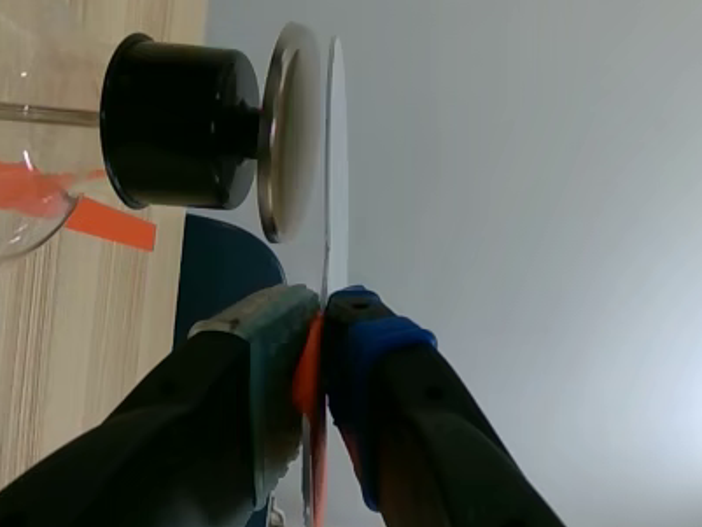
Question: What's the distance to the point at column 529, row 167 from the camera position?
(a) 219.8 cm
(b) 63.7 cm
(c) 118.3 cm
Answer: c

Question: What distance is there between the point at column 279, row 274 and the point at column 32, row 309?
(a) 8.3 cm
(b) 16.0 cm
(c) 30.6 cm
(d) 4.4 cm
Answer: c

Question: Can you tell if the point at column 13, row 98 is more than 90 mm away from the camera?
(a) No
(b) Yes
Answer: b

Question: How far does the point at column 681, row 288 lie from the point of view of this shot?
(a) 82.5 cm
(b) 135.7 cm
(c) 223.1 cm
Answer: b

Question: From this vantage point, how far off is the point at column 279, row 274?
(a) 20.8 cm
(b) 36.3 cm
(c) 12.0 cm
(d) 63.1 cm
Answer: d

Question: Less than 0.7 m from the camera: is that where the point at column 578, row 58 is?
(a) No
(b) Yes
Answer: a

